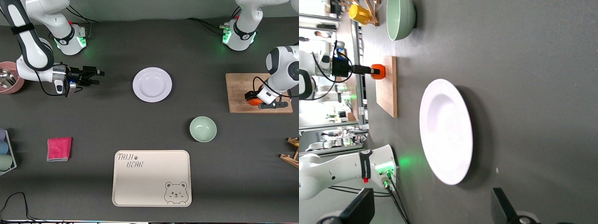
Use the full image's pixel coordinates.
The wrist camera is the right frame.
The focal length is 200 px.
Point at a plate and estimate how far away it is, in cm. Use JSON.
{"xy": [447, 131], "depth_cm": 45.1}
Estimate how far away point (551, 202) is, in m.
0.253
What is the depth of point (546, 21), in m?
0.235
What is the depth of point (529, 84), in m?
0.263
